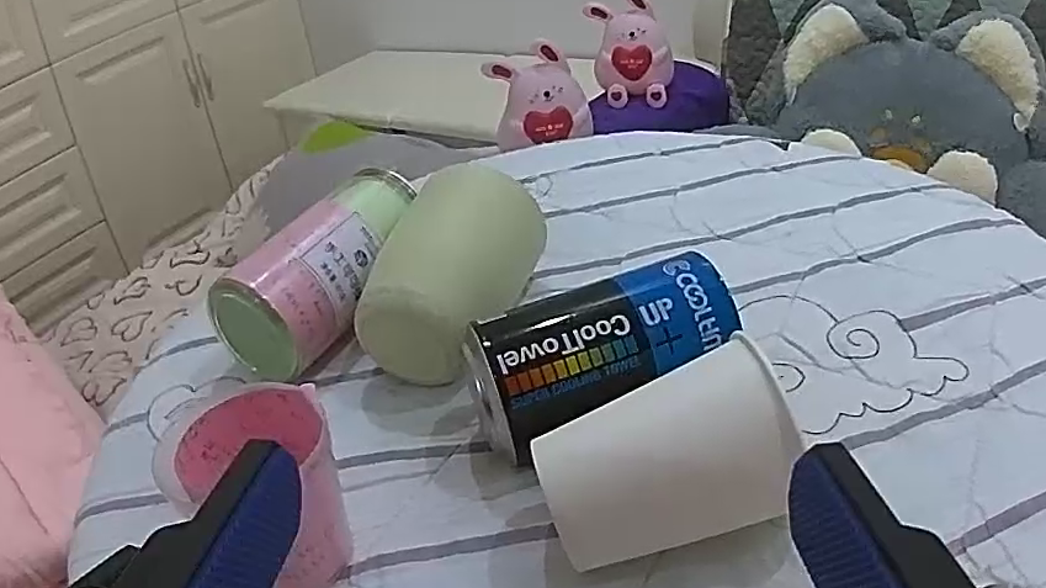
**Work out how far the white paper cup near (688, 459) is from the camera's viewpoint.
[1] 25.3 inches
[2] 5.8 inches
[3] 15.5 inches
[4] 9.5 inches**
4

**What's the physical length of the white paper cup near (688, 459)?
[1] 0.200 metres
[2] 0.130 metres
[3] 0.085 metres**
3

